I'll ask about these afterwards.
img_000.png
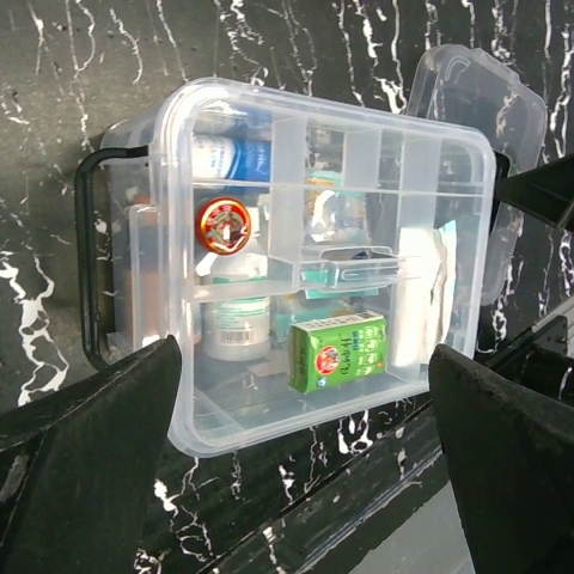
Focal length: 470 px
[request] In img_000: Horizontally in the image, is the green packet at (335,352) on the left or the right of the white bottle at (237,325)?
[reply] right
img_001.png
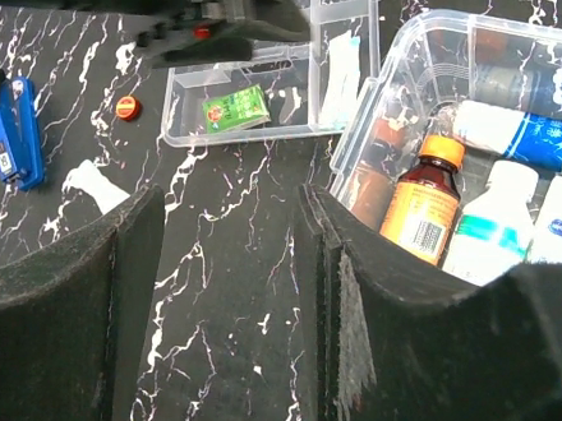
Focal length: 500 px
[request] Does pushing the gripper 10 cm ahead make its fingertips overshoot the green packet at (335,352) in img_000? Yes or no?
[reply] yes
